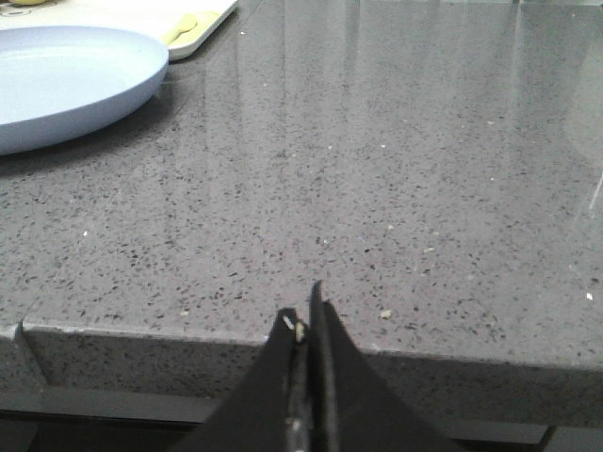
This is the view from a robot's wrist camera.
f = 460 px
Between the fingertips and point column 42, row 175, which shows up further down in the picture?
The fingertips are further down in the picture.

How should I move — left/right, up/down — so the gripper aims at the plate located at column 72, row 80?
Shift 19.2 centimeters left and 3.9 centimeters up.

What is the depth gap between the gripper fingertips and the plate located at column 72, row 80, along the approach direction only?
30.2 centimeters from the fingertips.

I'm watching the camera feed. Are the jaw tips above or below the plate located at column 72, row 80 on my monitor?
In the picture, the jaw tips are below the plate located at column 72, row 80.

